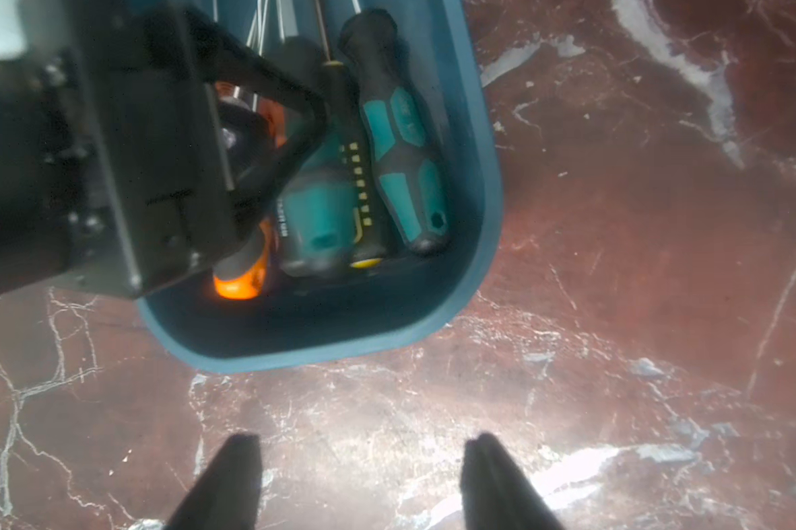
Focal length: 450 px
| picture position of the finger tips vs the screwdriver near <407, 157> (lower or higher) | lower |
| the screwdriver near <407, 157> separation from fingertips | 12.0 centimetres |
